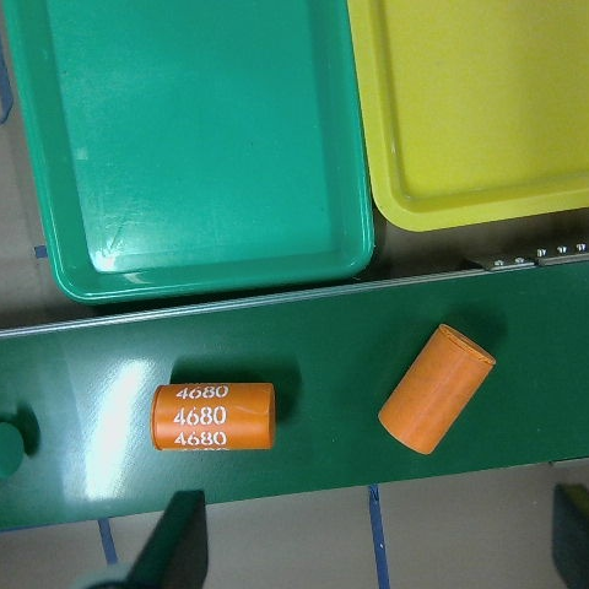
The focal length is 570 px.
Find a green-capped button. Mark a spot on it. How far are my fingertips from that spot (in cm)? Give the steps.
Where the fingertips would meet: pixel (375, 500), depth ≈ 16.0 cm
Green-capped button: pixel (3, 444), depth ≈ 40.4 cm
Forward = object depth - fingertip depth = 40.4 - 16.0 = 24.4 cm
Right of the fingertips ≈ -24.7 cm
Down from the fingertips ≈ 4.9 cm
Total distance = √(forward² + right² + down²) = √(24.4² + (-24.7)² + 4.9²) = 35.1 cm
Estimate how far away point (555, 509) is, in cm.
14.4
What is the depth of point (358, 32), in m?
0.41
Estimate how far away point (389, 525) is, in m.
0.52
